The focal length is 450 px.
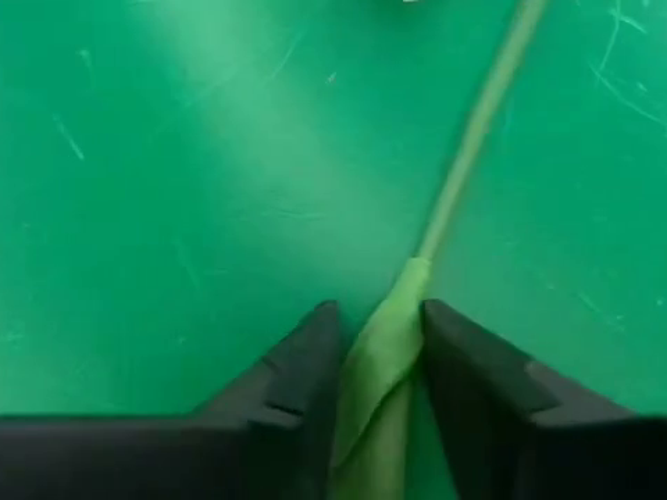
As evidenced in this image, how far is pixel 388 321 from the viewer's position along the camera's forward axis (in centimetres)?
9.9

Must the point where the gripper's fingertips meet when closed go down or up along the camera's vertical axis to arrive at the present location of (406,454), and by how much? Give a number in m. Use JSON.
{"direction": "down", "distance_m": 0.026}

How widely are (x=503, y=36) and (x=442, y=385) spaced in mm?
90

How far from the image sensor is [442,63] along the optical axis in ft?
0.383

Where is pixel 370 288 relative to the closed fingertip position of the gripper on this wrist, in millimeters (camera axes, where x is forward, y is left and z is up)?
(-3, 2, 9)

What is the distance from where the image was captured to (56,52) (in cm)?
11.6

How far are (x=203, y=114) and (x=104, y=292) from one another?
0.049 metres

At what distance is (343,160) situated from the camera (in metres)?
0.112

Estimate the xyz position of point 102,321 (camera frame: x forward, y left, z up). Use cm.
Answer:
(10.5, 5.4, -1.7)

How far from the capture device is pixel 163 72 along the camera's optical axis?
11.6cm

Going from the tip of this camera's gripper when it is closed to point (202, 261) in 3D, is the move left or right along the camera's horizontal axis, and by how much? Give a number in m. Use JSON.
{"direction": "left", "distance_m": 0.042}

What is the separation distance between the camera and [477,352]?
7.7 cm

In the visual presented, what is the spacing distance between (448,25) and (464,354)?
0.288 ft

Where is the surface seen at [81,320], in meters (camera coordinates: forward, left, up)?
(0.105, 0.059, -0.016)

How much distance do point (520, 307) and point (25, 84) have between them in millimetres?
135

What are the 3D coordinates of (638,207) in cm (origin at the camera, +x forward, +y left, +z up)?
(11.0, -7.5, 1.0)

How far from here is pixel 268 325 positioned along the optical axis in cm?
10.5

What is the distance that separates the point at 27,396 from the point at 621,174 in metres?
0.151

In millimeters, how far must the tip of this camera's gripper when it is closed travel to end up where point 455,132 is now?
52

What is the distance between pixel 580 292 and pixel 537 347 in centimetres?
1.7

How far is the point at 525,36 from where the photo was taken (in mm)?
118

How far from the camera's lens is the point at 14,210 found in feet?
0.359
